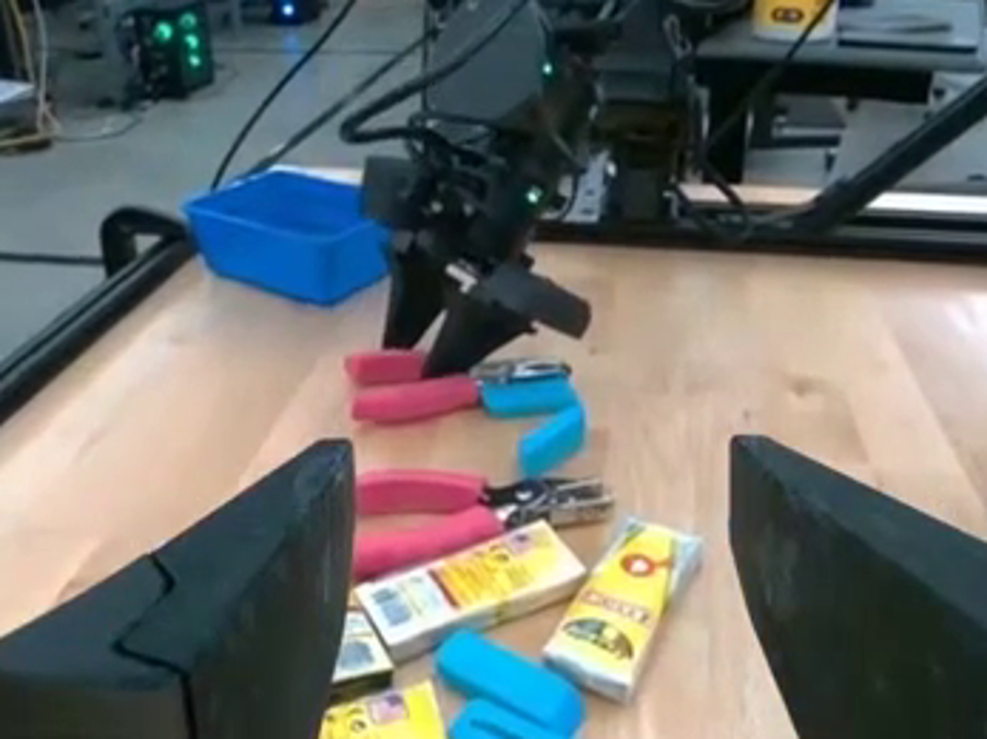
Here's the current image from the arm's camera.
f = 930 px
The width of the yellow packs at (630, 601) is 3.4 centimeters.
Looking through the camera, the counter at (900, 413) is about 52.1 centimeters away.
In the real scene, the counter at (900, 413) and the yellow packs at (630, 601) are separated by 24.4 centimeters, point to point.
Relative to the camera, the yellow packs at (630, 601) sits at a depth of 37.0 centimeters.
